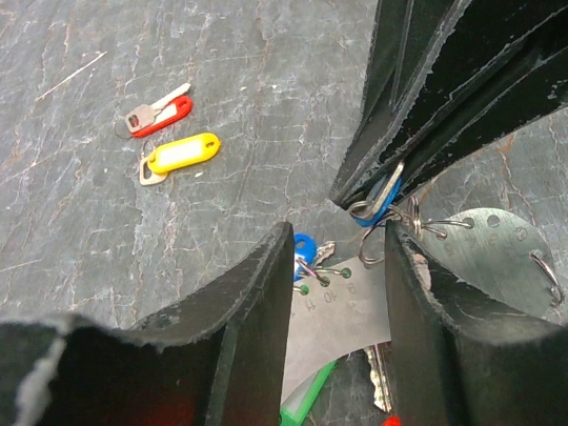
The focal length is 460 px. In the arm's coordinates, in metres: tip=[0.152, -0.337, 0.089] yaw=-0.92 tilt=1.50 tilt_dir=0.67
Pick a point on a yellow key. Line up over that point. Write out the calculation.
Yellow key: at (194, 149)
Where the gripper would land: (386, 310)
Gap right in the picture ≈ -0.116 m
Gap up in the picture ≈ 0.111 m
Picture right, in the arm's axes = (cos(yaw), sin(yaw)) = (cos(-0.92), sin(-0.92)) = (0.606, -0.796)
Picture up, in the arm's axes = (-sin(yaw), cos(yaw)) = (0.796, 0.606)
Move = gap right * picture right + gap up * picture up = -0.116 * (0.606, -0.796) + 0.111 * (0.796, 0.606) = (0.018, 0.160) m
Goal = tip + move = (0.152, -0.337) + (0.018, 0.160) = (0.170, -0.177) m
Length of the move = sqrt(0.018^2 + 0.160^2) = 0.161 m
Lined up before moving (within 0.02 m)? 0.161 >= 0.02, so no
